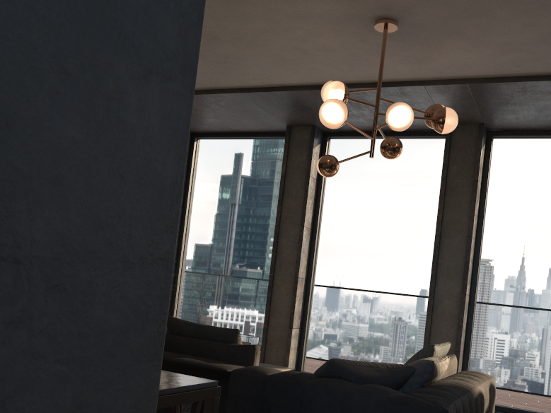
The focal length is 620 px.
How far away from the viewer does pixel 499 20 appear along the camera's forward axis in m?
4.51

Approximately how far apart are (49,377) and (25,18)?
35 cm

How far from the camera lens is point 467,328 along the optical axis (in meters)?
6.58

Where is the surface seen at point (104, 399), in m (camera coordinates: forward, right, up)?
(0.70, -0.20, -0.22)

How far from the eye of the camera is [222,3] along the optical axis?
15.7ft

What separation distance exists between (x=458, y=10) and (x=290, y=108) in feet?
9.09

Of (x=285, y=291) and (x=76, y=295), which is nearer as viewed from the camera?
(x=76, y=295)

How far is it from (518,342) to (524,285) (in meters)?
0.60

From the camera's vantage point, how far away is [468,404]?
10.5 ft

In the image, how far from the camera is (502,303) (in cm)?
651

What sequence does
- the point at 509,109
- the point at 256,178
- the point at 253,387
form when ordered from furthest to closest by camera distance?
the point at 256,178, the point at 509,109, the point at 253,387

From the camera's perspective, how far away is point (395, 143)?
5242 mm

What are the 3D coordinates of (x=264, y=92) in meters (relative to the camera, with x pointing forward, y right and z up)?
(6.54, -0.11, 1.15)

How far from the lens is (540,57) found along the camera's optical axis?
16.5 ft

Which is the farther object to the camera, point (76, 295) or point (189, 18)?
point (189, 18)

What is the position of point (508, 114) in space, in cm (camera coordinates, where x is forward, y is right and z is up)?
(630, 231, 90)

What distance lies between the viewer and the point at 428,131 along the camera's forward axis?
282 inches

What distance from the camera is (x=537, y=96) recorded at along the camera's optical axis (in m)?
5.71

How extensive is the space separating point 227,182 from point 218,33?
313 centimetres

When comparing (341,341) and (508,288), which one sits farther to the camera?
(341,341)

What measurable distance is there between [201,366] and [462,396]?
137cm

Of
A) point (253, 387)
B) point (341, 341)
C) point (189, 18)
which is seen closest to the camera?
point (189, 18)

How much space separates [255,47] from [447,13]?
170 centimetres
